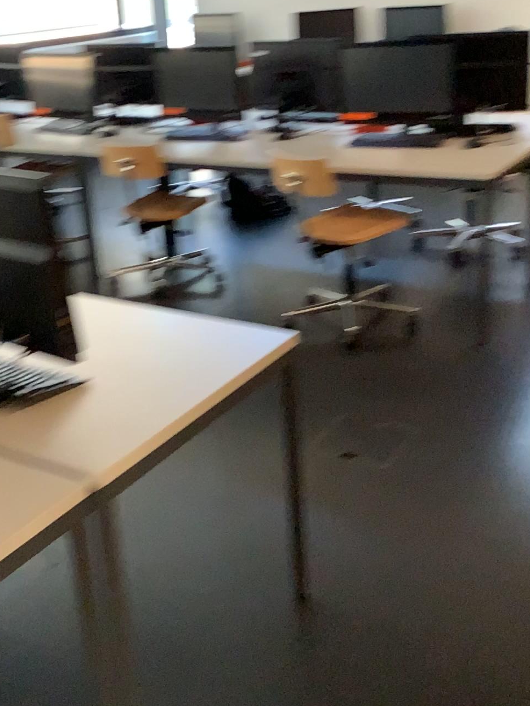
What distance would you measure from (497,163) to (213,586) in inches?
86.7

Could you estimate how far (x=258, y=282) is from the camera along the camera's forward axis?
462 cm

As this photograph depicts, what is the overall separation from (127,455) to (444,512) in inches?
53.4

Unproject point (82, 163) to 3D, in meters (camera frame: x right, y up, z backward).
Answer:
(-0.92, 0.95, -4.32)

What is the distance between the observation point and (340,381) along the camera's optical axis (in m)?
3.57

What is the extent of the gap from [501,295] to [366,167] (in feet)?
3.73

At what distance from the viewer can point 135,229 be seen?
15.0 feet

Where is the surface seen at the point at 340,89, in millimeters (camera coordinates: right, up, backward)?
(370, 1273, -4156)

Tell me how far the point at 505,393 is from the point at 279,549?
124 centimetres

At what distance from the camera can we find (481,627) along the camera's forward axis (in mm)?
2239

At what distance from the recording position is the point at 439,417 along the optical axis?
3.23 metres

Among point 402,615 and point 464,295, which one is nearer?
point 402,615

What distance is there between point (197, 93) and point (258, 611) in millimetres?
2976

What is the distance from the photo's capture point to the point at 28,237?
1581mm

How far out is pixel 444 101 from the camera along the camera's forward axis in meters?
4.09

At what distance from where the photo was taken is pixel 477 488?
280 cm

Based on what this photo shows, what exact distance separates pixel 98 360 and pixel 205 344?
0.25m

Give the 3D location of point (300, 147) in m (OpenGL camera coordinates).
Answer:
(0.16, 0.95, -3.99)

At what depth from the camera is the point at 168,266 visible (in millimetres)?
4701
